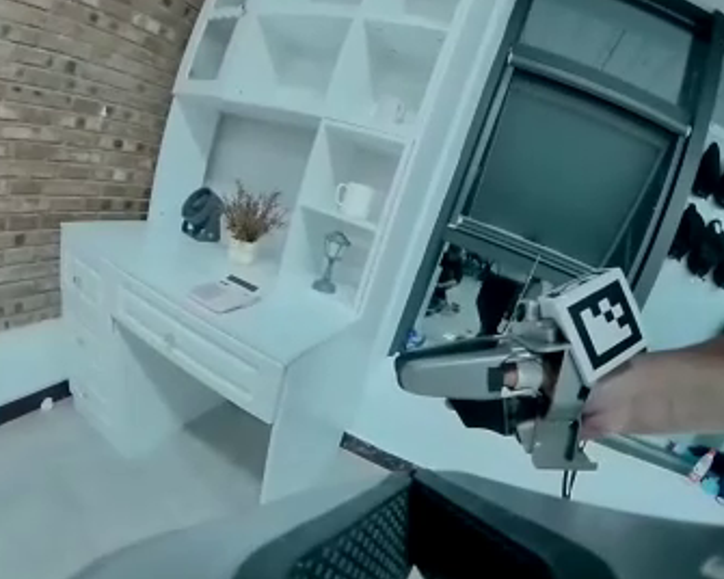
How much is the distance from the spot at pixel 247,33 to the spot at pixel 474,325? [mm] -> Approx. 1533 millimeters
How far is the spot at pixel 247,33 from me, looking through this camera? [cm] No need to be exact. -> Approx. 96 centimeters
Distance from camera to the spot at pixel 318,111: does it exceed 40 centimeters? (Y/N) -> Y
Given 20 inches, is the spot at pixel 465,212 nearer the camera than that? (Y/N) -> N
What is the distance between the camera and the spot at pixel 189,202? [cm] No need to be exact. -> Approx. 120 centimeters
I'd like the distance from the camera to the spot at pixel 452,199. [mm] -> Approx. 1369 millimeters
